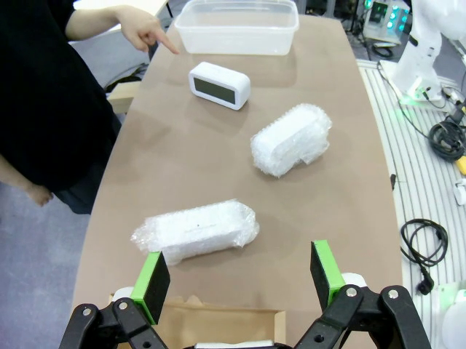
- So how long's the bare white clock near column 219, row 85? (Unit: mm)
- approximately 144 millimeters
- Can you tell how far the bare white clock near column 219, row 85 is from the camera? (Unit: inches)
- approximately 21.2 inches
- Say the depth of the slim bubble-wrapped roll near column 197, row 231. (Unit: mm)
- approximately 371 millimeters
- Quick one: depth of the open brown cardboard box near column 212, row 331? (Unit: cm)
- approximately 37.0 centimeters
